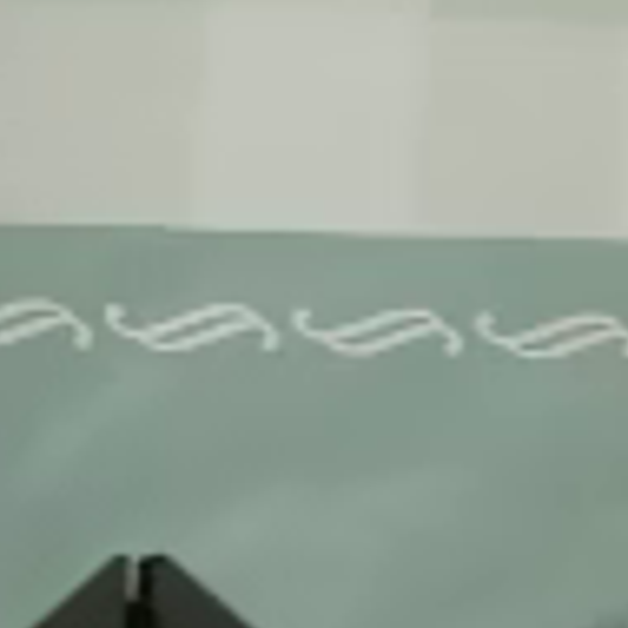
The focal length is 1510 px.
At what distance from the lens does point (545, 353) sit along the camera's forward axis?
0.32 metres

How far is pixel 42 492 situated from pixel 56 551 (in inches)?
0.54

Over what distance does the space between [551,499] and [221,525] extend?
0.229 ft

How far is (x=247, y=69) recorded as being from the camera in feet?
0.93

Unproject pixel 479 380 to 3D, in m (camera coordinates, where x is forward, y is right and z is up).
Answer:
(0.314, 0.033, -0.013)

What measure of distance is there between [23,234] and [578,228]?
110 mm

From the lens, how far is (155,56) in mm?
278

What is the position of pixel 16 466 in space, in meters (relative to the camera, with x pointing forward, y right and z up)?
(0.295, -0.059, -0.030)

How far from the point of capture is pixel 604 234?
12.22 inches

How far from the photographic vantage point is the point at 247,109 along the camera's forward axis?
28.5 centimetres

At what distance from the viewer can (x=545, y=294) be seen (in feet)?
1.02

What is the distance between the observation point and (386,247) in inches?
11.82

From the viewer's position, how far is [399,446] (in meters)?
0.31

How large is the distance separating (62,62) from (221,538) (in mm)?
103

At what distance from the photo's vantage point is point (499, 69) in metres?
0.29

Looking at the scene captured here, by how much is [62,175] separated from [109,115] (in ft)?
0.05

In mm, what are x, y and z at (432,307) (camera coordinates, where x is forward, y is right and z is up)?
(307, 23, 1)

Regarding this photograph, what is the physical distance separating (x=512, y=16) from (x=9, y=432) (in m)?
0.12
